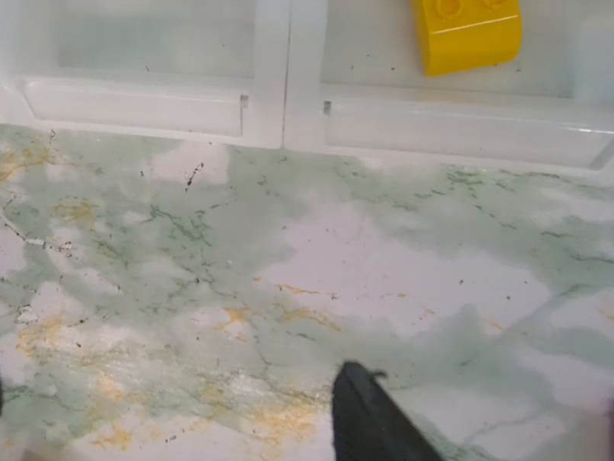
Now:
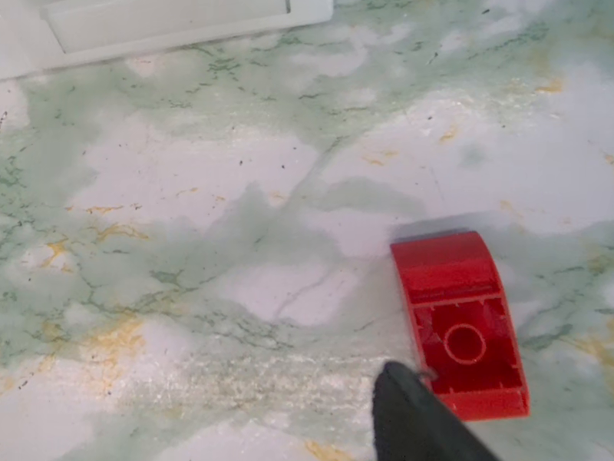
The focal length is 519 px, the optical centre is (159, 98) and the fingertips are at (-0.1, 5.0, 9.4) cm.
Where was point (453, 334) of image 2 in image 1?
out of view
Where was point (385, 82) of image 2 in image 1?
out of view
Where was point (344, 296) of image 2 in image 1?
[546, 441]
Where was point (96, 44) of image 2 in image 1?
[365, 144]
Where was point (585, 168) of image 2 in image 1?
out of view
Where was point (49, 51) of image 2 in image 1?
[309, 139]
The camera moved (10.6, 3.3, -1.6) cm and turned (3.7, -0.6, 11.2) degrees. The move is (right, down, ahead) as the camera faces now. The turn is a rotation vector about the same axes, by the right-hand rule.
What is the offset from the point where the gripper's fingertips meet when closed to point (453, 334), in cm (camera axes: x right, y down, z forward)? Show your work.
In image 1: out of view, so can't triangulate
Depth: about 18.5 cm
Right of the camera: about 10.4 cm
Down from the camera: about 7.9 cm
From the fingertips = (right, down, depth) - fingertips = (10.4, 7.9, 18.5) - (-0.1, 5.0, 9.4) = (10.5, 2.9, 9.1) cm
Between the fingers? no
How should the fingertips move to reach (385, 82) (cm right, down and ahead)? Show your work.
In image 1: out of view, so can't triangulate
Depth: about 21.1 cm
Right of the camera = (x - centre x) * depth / focal length = (385 - 159) * 21.1 / 519 = 9.2 cm
Down from the camera = (y - centre y) * depth / focal length = (82 - 98) * 21.1 / 519 = -0.7 cm
From the fingertips = (right, down, depth) - fingertips = (9.2, -0.7, 21.1) - (-0.1, 5.0, 9.4) = (9.3, -5.7, 11.7) cm
Between the fingers? no
